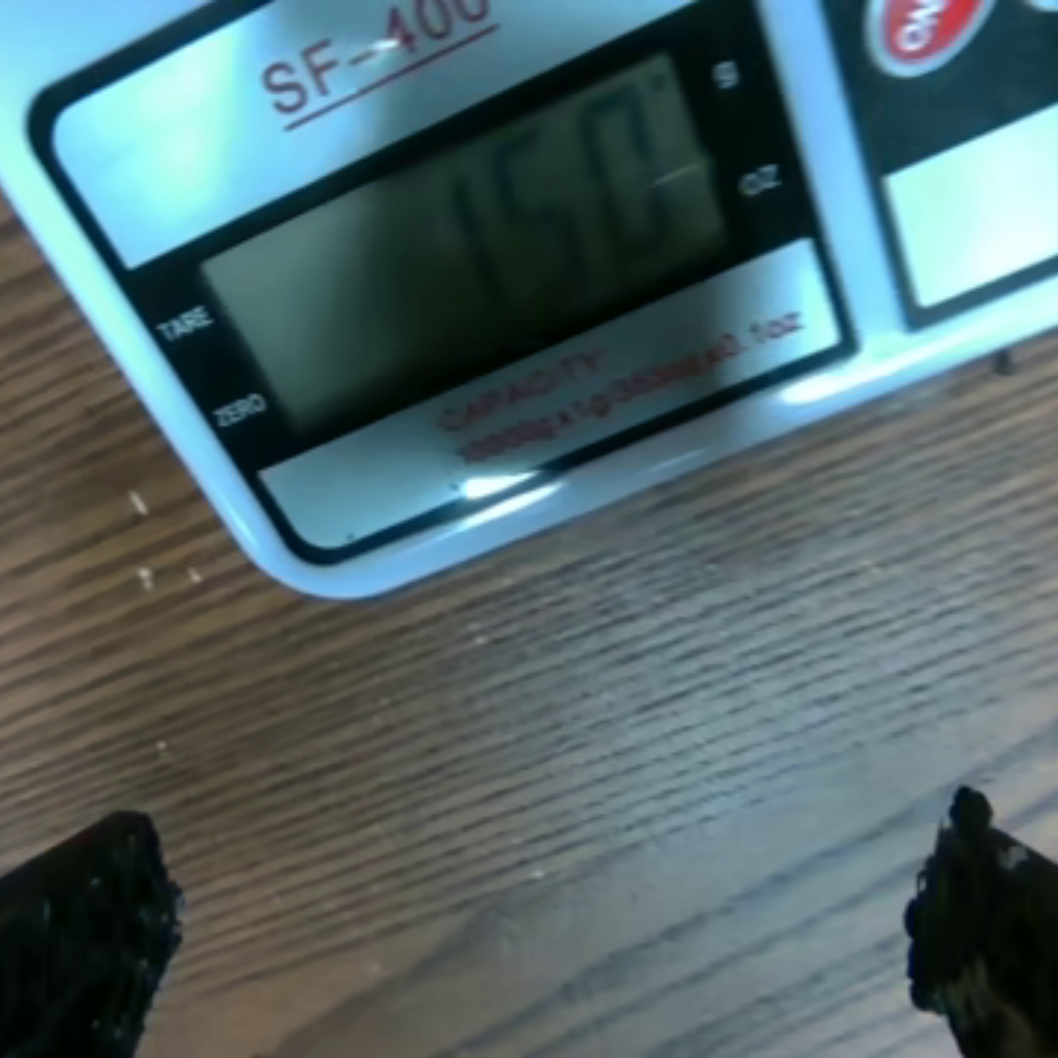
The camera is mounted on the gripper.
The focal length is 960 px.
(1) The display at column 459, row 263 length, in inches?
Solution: ~2 in
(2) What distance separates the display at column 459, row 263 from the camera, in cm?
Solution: ~10 cm
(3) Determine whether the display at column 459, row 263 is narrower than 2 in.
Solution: yes
